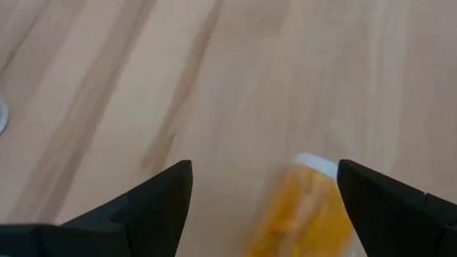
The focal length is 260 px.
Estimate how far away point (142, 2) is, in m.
0.190
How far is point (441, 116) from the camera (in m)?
0.179
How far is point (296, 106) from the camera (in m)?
0.174
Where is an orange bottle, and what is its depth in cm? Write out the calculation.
Pixel: (304, 216)
Edge pixels: (267, 207), (347, 246)
Span in the image = √((347 − 267)² + (246 − 207)²) = 89 px
Physical span ≈ 5.1 cm
Depth = focal length × physical span / span in the image = 260 × 5.1 / 89 = 14.9 cm
